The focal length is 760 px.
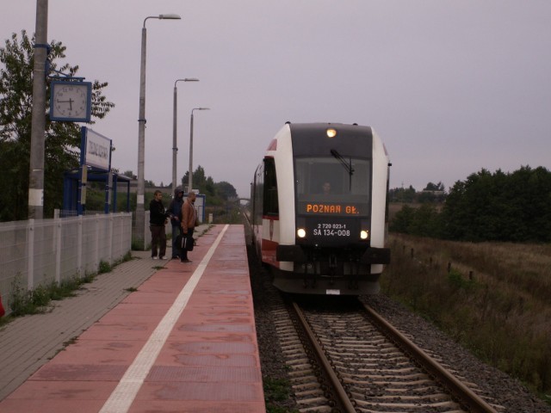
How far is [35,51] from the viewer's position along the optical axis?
12414 millimetres

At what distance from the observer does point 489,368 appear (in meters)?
9.48

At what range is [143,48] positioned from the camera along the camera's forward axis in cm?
2438

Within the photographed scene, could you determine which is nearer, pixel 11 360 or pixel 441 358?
pixel 11 360

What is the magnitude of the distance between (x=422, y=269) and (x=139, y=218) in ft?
29.5

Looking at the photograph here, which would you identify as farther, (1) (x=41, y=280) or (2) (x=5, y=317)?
(1) (x=41, y=280)

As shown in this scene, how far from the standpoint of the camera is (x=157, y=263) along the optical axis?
19125mm

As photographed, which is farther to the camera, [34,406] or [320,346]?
[320,346]

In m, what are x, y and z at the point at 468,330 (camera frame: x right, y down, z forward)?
(3.31, 2.13, 13.06)

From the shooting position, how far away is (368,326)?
40.0 ft

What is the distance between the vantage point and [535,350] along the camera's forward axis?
454 inches

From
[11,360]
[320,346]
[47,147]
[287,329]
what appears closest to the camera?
[11,360]

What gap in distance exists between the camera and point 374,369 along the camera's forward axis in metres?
8.95

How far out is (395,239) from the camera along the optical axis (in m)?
47.6

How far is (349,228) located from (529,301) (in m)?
9.87

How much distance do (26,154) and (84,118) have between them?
11915 mm

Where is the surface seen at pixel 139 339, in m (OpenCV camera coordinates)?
(-1.54, 1.50, 8.60)

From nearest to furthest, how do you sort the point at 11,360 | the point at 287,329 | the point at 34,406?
1. the point at 34,406
2. the point at 11,360
3. the point at 287,329

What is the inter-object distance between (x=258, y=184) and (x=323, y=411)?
12397mm

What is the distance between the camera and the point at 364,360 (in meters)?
9.47

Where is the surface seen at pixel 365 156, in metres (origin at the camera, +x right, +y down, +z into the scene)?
(1.62, -0.91, 13.76)

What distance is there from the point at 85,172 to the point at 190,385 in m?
10.5

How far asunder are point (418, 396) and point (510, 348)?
429 centimetres
